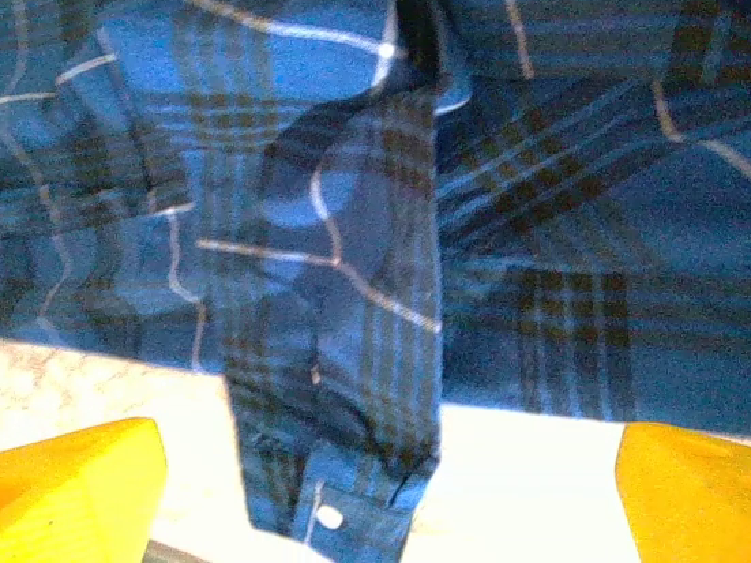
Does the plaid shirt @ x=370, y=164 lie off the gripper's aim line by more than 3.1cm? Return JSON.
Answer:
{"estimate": false}
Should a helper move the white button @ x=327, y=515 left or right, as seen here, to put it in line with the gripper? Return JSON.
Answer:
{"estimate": "right"}
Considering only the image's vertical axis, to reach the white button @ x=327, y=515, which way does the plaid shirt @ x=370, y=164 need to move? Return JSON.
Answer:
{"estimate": "down"}
